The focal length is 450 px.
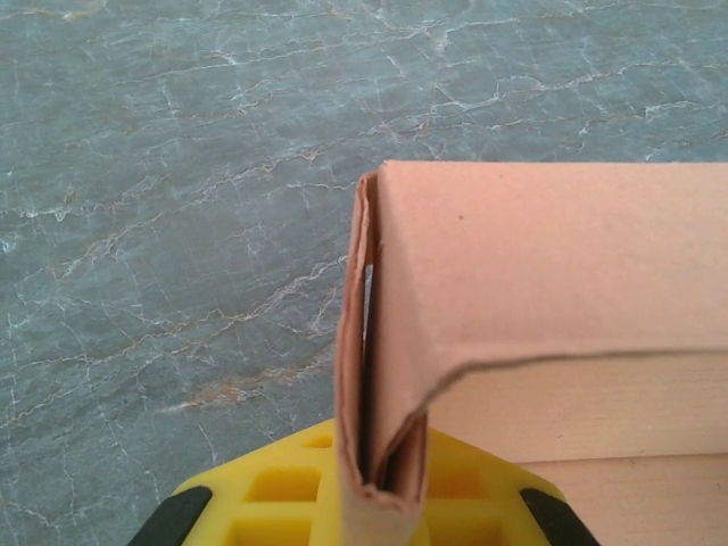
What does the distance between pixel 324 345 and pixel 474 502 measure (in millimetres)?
131

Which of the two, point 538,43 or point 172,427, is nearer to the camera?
point 172,427

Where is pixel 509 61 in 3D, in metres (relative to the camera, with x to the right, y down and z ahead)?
(0.099, -0.140, 0.293)

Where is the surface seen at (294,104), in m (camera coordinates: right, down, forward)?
(-0.038, -0.100, 0.261)

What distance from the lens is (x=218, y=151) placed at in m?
0.240

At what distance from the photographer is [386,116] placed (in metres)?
0.260

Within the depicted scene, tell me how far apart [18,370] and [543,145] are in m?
0.278

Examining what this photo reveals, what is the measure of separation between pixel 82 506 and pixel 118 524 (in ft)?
0.049

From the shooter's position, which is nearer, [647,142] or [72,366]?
[72,366]

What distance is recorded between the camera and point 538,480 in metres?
0.066

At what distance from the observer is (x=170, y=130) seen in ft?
0.806

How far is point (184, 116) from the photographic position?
251 mm

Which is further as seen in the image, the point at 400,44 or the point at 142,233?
the point at 400,44

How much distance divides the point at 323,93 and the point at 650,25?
25.1 centimetres

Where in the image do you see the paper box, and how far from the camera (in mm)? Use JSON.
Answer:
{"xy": [546, 262], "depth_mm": 54}

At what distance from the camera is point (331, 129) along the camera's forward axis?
0.252m

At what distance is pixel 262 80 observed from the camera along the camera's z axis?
10.64 inches

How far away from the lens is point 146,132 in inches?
9.61
